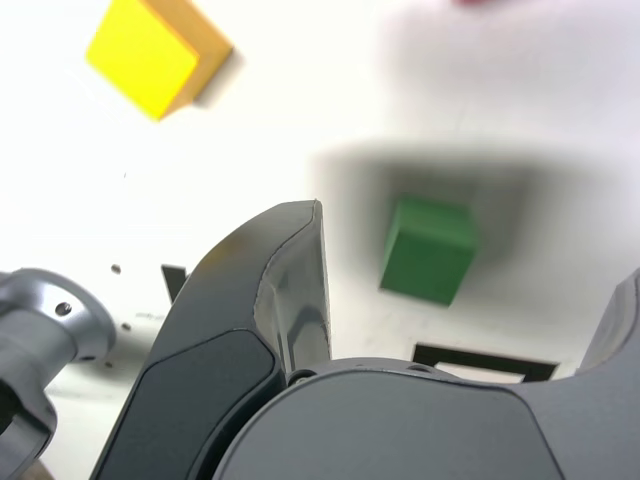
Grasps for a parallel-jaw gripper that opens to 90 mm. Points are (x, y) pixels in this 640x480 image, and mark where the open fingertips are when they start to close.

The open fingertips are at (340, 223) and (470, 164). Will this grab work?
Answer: No

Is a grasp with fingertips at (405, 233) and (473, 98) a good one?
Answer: No

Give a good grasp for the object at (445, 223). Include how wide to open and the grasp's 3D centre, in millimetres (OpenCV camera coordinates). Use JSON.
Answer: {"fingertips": [[371, 269], [497, 220]], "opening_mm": 77, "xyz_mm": [65, 4, 224]}

